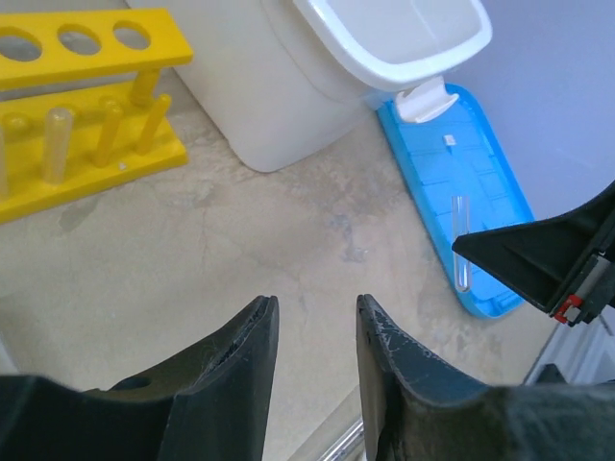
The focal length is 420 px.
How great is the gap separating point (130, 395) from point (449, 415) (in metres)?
0.047

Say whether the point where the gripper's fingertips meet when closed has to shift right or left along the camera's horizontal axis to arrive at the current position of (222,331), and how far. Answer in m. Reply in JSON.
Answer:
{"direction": "left", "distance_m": 0.025}

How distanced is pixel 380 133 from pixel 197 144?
24.2 centimetres

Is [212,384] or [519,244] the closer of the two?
[212,384]

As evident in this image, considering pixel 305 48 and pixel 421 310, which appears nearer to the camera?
pixel 305 48

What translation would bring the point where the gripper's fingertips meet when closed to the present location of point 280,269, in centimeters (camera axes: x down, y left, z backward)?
(0.9, 2.7, -22.4)

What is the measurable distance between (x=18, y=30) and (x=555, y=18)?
621mm

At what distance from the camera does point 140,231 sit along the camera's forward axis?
12.65 inches

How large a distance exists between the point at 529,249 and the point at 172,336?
260 mm

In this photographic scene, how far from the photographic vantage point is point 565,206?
622mm

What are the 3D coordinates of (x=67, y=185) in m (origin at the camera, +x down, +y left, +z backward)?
(-0.030, 0.162, -0.292)

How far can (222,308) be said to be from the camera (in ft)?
1.088

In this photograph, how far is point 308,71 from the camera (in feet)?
0.912

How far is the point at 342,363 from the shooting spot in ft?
1.213

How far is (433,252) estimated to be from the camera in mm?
491

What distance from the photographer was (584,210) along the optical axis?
9.82 inches

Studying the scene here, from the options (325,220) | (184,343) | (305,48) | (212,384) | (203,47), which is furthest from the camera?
(325,220)

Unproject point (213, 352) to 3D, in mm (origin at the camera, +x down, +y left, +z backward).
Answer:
(27, 20, -91)

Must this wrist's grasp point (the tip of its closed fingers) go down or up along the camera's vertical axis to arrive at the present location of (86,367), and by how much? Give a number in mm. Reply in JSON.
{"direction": "down", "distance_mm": 62}

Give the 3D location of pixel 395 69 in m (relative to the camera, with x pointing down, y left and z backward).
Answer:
(-0.102, -0.056, -0.259)

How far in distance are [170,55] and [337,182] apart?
219 mm

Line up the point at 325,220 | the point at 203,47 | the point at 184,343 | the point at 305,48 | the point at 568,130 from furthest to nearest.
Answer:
the point at 568,130
the point at 325,220
the point at 203,47
the point at 184,343
the point at 305,48

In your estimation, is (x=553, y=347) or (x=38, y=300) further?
(x=553, y=347)

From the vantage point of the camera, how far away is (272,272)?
0.367 m

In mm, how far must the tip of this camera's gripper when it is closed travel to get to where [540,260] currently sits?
197

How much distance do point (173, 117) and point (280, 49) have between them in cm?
13.4

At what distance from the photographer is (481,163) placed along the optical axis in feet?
2.000
